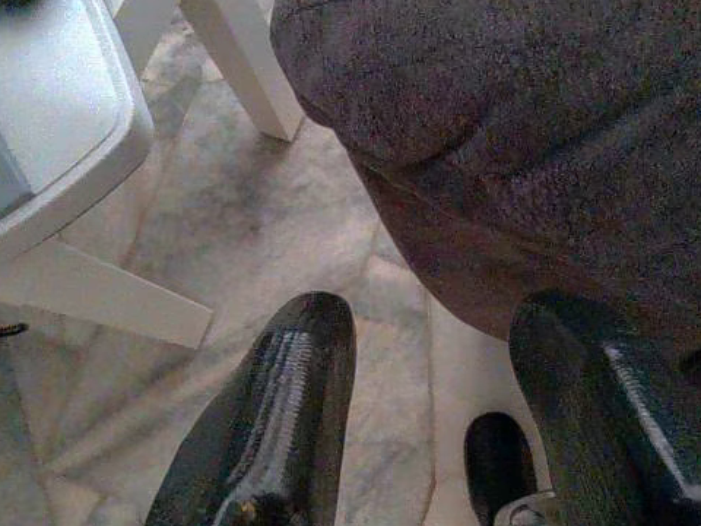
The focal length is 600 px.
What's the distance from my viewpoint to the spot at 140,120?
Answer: 32.4 centimeters
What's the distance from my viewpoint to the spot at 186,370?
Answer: 70.7 centimeters
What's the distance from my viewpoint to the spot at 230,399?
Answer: 6.9 centimeters
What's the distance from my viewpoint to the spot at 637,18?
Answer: 10.2 centimeters
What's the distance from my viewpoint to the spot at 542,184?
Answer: 12.6 centimeters
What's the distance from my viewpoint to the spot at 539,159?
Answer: 12.5 centimeters
